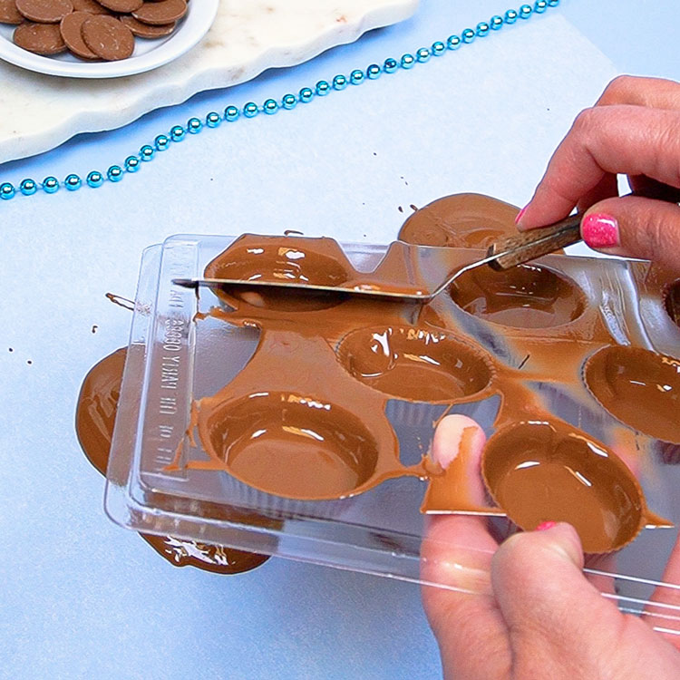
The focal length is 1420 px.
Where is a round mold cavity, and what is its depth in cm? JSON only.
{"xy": [292, 446], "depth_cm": 43.0}
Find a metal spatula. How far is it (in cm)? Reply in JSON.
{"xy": [422, 265], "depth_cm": 47.9}
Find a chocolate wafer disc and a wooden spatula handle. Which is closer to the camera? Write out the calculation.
Chocolate wafer disc: at (148, 28), depth ≈ 59.9 cm
Wooden spatula handle: at (535, 243), depth ≈ 46.2 cm
Compare the depths: 46.2 < 59.9
Closer to the camera: wooden spatula handle
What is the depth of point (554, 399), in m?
0.441
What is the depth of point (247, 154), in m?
0.612
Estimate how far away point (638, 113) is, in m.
0.439
